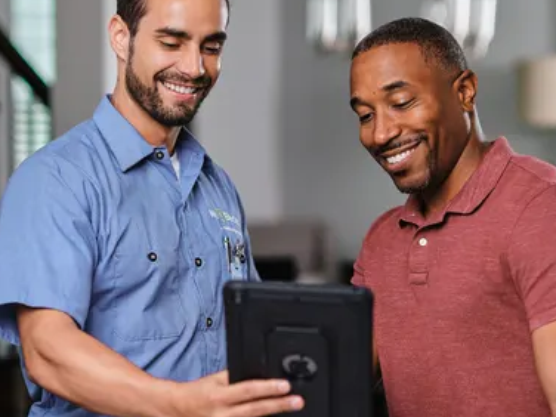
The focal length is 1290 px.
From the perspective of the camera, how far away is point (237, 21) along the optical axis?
8.13 meters

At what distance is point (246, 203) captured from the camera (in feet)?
26.7

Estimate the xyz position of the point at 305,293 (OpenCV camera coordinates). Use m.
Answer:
(0.03, 0.10, 1.47)

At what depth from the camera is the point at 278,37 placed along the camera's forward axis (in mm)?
8347

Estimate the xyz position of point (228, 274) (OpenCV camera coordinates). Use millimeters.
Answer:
(-83, 110, 2160)

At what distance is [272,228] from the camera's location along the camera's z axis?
745 cm

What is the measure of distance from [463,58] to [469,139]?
12 centimetres

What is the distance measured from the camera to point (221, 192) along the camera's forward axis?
2.27 m

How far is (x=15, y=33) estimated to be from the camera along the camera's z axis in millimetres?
8683

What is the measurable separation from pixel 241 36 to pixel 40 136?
216 centimetres

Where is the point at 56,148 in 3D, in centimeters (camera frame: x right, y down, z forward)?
(-34, -9, 199)

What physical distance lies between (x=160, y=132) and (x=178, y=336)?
13.7 inches

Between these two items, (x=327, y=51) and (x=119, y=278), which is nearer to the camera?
(x=119, y=278)

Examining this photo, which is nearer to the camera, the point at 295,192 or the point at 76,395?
the point at 76,395

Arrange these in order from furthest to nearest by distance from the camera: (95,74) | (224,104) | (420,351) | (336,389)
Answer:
(224,104), (95,74), (420,351), (336,389)

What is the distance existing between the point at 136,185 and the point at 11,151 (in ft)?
10.7

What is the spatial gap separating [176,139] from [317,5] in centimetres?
390

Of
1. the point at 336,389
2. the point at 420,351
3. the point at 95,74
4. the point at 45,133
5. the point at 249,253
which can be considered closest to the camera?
the point at 336,389

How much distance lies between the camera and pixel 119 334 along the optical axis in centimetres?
198

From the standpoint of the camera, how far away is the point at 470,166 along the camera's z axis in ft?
6.08

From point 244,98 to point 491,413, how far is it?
6.53 meters

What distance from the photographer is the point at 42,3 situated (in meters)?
8.80

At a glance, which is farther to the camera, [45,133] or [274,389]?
[45,133]
